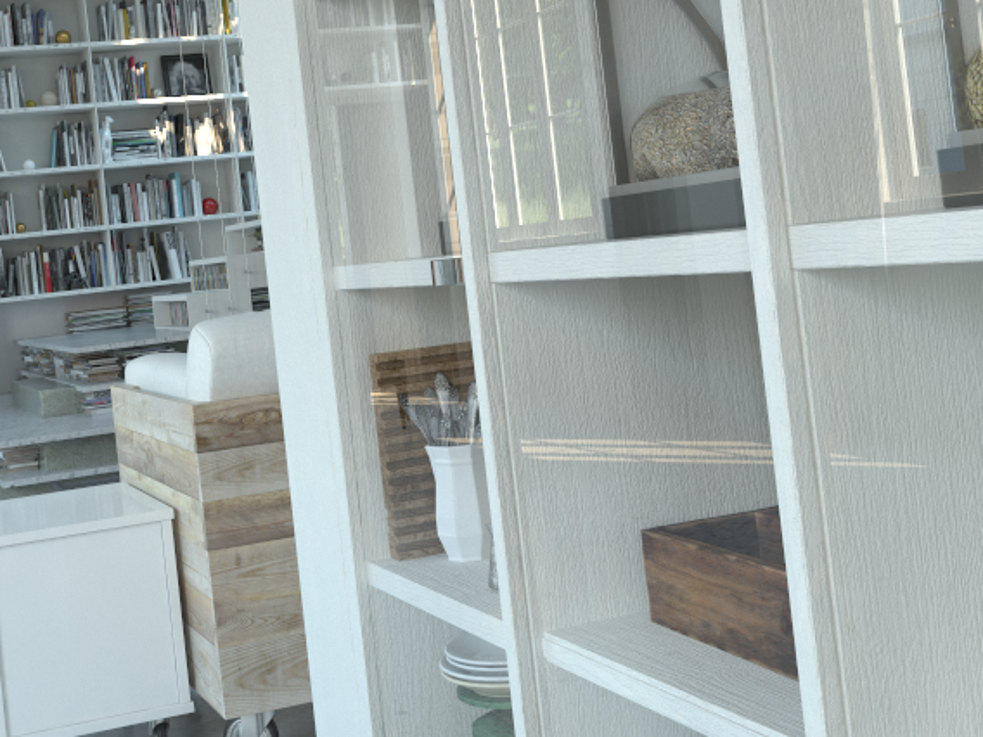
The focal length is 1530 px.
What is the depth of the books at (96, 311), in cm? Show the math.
Edges: (66, 314), (127, 311)
Physical size ≈ 37.1 cm
Size in pixels = √((127 − 66)² + (314 − 311)²) = 61 px
Depth = focal length × physical size / size in pixels = 1530 × 37.1 / 61 = 930.5 cm
